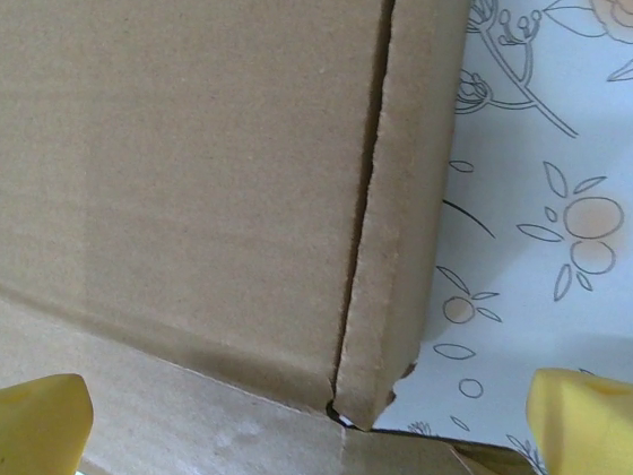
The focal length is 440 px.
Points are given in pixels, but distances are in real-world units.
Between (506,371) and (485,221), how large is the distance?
0.139 ft

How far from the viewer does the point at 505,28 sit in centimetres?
12.0

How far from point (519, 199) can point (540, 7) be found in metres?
0.051

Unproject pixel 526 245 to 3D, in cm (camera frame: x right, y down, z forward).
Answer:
(5.7, 0.2, 12.1)

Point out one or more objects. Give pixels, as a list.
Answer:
- cardboard [165,123]

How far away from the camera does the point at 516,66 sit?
0.120 meters

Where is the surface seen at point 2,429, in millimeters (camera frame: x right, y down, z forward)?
(-49, 30, 68)

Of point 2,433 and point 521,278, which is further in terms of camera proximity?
point 521,278

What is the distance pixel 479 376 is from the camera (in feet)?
0.420

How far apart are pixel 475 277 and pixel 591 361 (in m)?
0.035

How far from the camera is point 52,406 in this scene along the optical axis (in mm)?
81

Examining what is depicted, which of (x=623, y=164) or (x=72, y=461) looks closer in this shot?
(x=72, y=461)

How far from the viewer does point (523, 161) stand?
120mm

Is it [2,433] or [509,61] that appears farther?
[509,61]

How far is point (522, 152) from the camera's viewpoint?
12.0 cm

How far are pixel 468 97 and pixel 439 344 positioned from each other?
0.072m

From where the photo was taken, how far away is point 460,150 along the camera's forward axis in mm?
127

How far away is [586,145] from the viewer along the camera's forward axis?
114 millimetres
